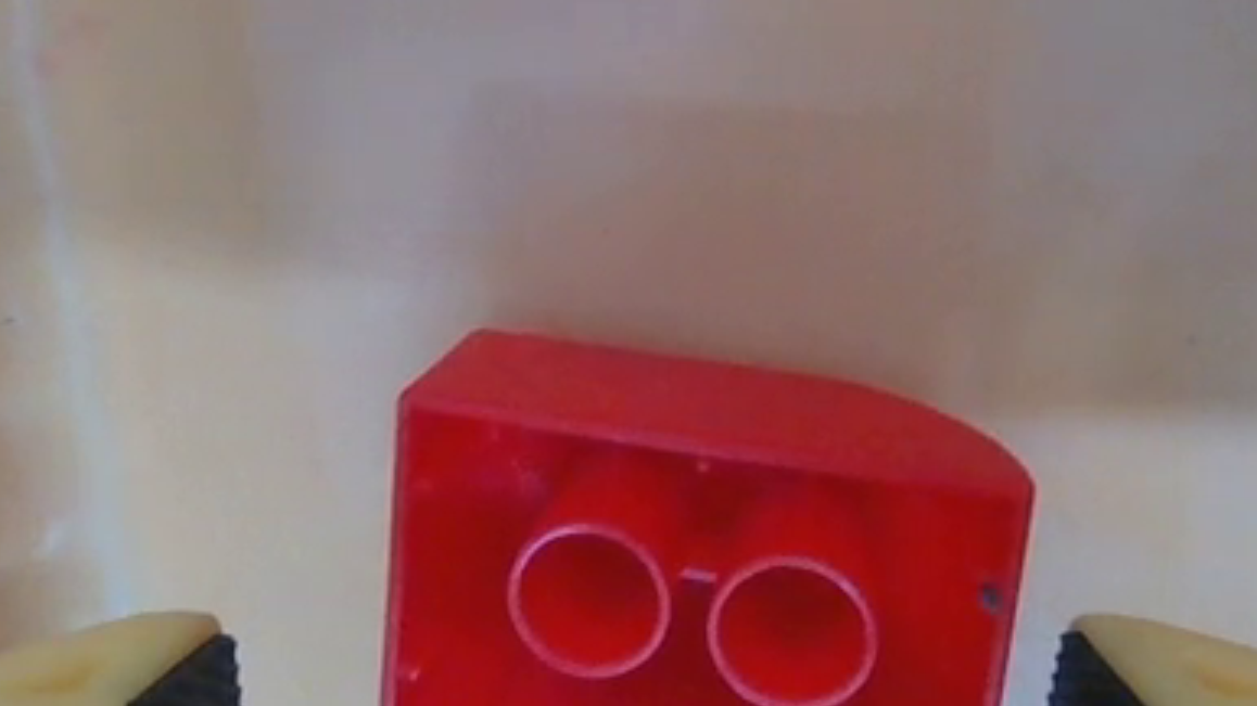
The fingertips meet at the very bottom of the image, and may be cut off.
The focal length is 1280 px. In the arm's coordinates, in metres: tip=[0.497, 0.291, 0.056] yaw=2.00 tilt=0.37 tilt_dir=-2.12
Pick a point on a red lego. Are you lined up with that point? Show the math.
Red lego: pixel (708, 580)
Going straight down, the gripper lands at: (654, 646)
Offset right in the picture ≈ 0.003 m
Offset up in the picture ≈ 0.005 m
Picture right, in the arm's axes = (cos(yaw), sin(yaw)) = (cos(2.00), sin(2.00)) = (-0.416, 0.909)
Picture up, in the arm's axes = (-sin(yaw), cos(yaw)) = (-0.909, -0.416)
Move = offset right · picture right + offset up · picture up = 0.003 · (-0.416, 0.909) + 0.005 · (-0.909, -0.416) = (-0.006, 0.001) m
New position = tip + move = (0.497, 0.291) + (-0.006, 0.001) = (0.491, 0.292) m
Distance to move = √((-0.006)² + 0.001²) = 0.006 m
Lined up (within 0.02 m)? 0.006 < 0.02, so yes
